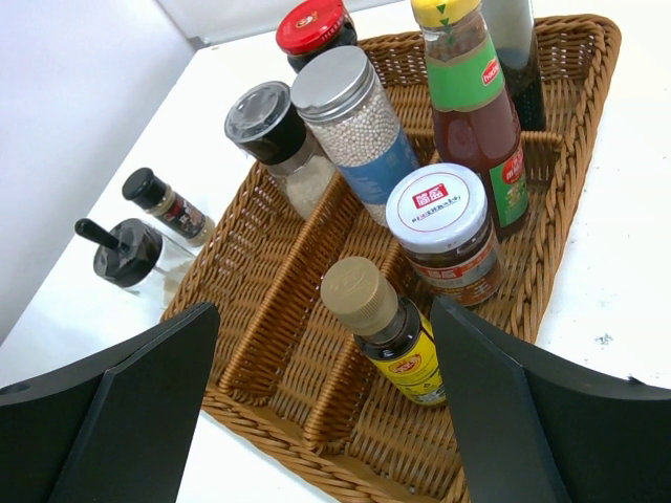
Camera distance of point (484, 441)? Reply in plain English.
Looking through the camera, point (484, 441) is about 9.5 centimetres away.
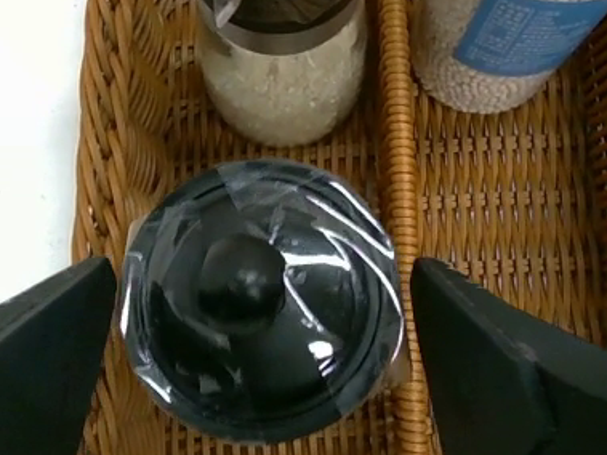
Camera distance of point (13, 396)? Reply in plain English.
Looking through the camera, point (13, 396) is about 9.4 centimetres away.
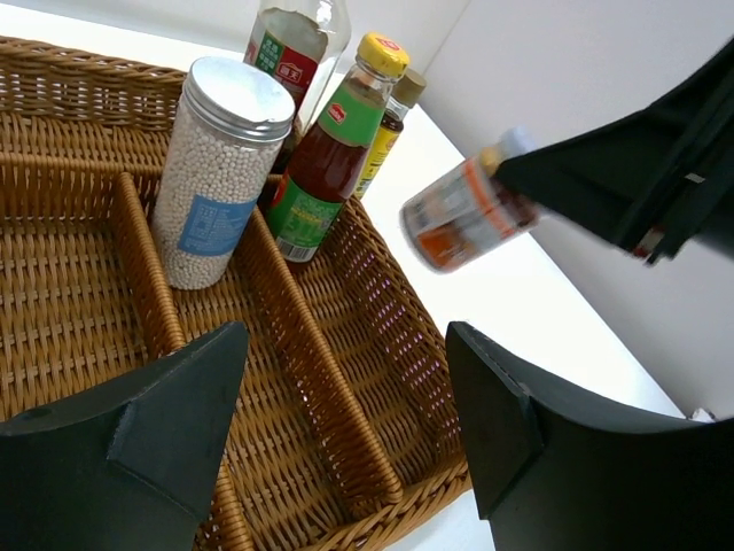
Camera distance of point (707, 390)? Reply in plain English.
Looking through the camera, point (707, 390) is about 62.6 centimetres away.
